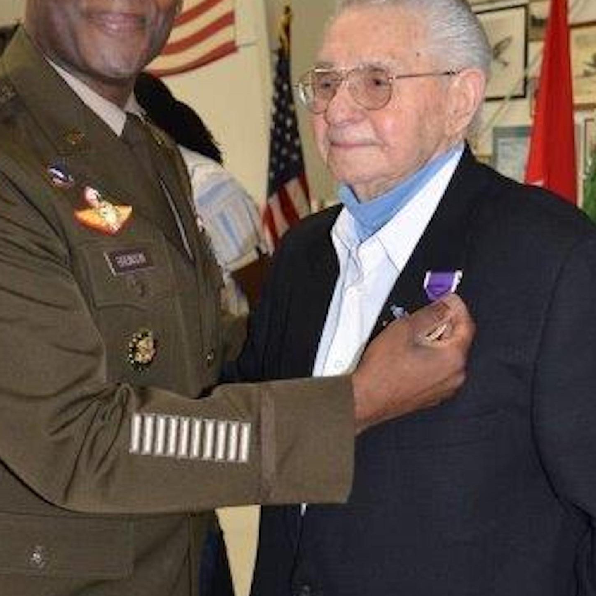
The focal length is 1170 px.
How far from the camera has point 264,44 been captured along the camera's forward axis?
24.1 ft

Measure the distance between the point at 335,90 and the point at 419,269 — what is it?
229 mm

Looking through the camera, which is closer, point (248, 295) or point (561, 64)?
point (248, 295)

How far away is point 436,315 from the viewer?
4.00ft

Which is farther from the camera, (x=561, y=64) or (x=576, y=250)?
(x=561, y=64)

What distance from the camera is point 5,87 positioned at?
4.67 ft

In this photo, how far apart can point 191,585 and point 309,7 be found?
6.23 meters

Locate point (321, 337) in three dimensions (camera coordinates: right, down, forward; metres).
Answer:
(0.03, 0.05, 1.45)

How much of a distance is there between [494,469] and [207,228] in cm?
184

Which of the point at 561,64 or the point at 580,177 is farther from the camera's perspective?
the point at 580,177

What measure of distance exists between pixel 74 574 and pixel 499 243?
63 cm

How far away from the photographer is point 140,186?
1488mm

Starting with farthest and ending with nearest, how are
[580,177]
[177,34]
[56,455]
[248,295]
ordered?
[177,34] > [580,177] > [248,295] > [56,455]

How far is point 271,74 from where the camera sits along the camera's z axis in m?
7.44

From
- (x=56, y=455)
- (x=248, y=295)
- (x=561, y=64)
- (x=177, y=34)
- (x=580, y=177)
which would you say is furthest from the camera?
(x=177, y=34)

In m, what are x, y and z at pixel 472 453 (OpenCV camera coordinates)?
(0.19, 0.17, 1.27)

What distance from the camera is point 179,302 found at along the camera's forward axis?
1.44 metres

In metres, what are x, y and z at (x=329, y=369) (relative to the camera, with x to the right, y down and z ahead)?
(0.04, 0.09, 1.41)

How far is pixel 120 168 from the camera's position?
1.47 metres

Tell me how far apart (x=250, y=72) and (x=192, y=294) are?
20.4 feet

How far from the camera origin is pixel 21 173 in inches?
51.0

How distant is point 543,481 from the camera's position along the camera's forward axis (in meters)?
1.30

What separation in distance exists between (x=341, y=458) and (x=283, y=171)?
4.86 m
